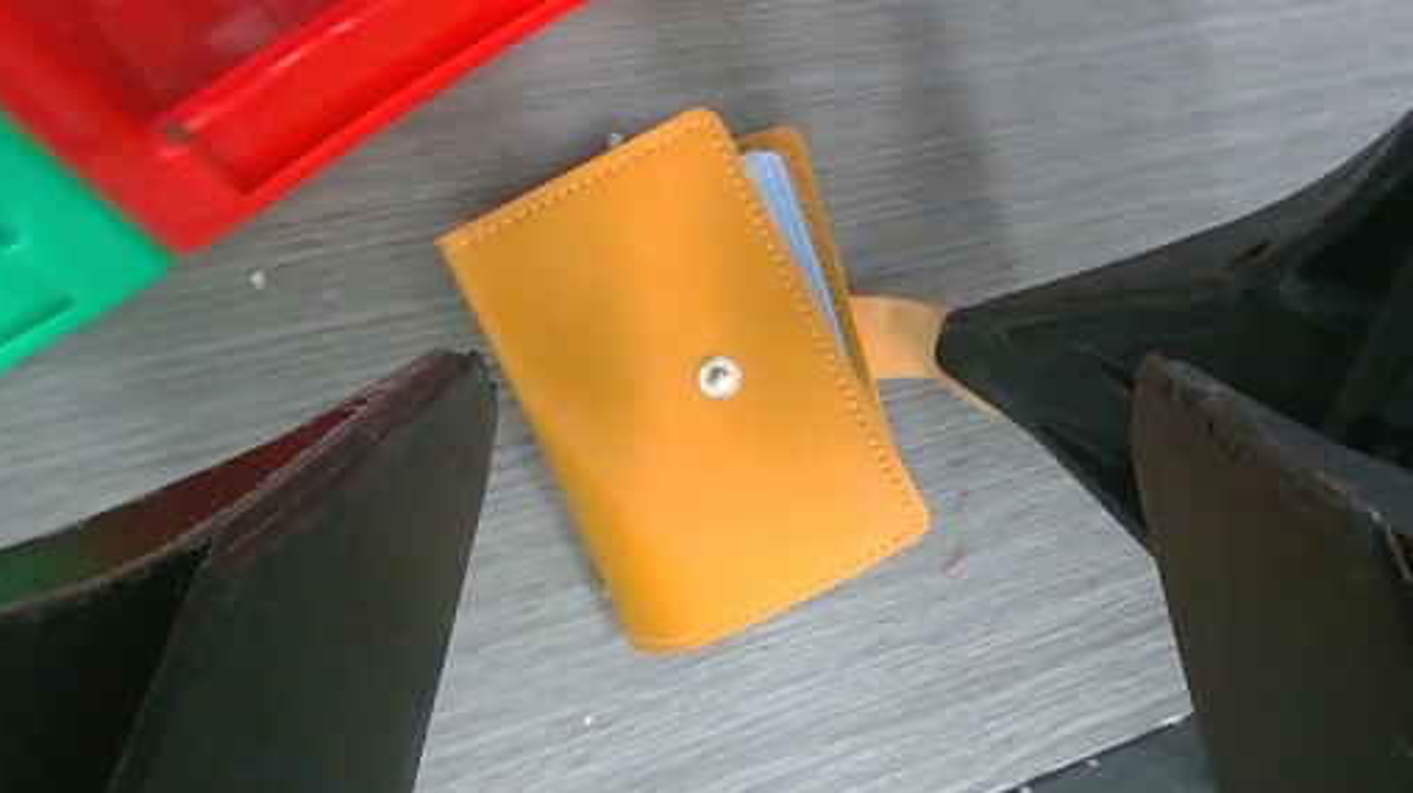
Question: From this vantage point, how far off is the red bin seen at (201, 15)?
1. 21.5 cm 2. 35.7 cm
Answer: 1

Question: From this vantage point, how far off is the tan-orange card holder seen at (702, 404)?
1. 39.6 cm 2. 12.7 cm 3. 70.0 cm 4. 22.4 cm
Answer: 4

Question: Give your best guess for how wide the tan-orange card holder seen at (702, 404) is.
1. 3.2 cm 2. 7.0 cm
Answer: 2

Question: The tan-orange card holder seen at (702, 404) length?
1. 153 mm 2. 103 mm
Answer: 2

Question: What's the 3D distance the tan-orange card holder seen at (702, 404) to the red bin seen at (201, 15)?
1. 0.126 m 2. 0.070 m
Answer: 1

